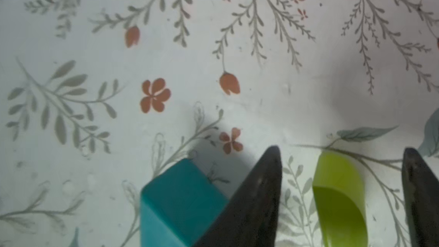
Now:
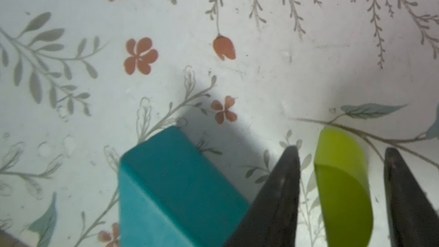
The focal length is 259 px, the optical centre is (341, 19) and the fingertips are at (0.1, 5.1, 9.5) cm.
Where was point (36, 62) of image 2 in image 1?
[62, 106]
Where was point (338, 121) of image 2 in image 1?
[335, 145]
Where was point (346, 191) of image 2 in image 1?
[344, 212]
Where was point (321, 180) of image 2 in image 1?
[320, 202]
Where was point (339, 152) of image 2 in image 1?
[337, 174]
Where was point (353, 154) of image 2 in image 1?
[349, 176]
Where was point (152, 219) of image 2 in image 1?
[170, 246]
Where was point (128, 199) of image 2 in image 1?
[148, 228]
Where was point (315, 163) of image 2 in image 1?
[314, 186]
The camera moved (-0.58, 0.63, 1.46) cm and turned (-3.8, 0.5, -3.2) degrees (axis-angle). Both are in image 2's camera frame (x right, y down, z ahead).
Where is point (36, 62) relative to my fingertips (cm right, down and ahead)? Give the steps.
Same point in image 1: (62, 106)
Lens distortion: small
With the camera's turn undone = (62, 106) rotated by (3.8, -0.5, 3.2) degrees = (58, 73)
Disparity in x = 58 - 36 = 22 px
Pixels from centre = 58 - 341 = -283 px
Depth = (focal length * move right - pixels from centre * move ahead) / disparity = (259 * (-0.58) - (-283) * 1.46) / 22 = (-150.22 - (-413.18)) / 22 = 262.96 / 22 = 12.0 cm
Right of the camera = (x - centre x) * depth / focal length = (36 - 341) * 12.0 / 259 = -14.1 cm
Down from the camera = (y - centre y) * depth / focal length = (62 - 19) * 12.0 / 259 = 2.0 cm
Offset = (right, down, depth) - fingertips = (-14.1, 2.0, 12.0) - (0.1, 5.1, 9.5) = (-14.2, -3.1, 2.5) cm
Between the fingers? no
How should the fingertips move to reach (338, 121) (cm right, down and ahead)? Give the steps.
Same point in image 1: (335, 145)
Lens distortion: small
With the camera's turn undone = (335, 145) rotated by (3.8, -0.5, 3.2) degrees = (327, 124)
Disparity in x = 327 - 338 = -11 px
Pixels from centre = 327 - 341 = -14 px
Depth = (focal length * move right - pixels from centre * move ahead) / disparity = (259 * (-0.58) - (-14) * 1.46) / (-11) = (-150.22 - (-20.44)) / (-11) = -129.78 / (-11) = 11.8 cm
Right of the camera: about -0.1 cm
Down from the camera: about 4.4 cm
Offset = (right, down, depth) - fingertips = (-0.1, 4.4, 11.8) - (0.1, 5.1, 9.5) = (-0.2, -0.7, 2.3) cm
Between the fingers? no
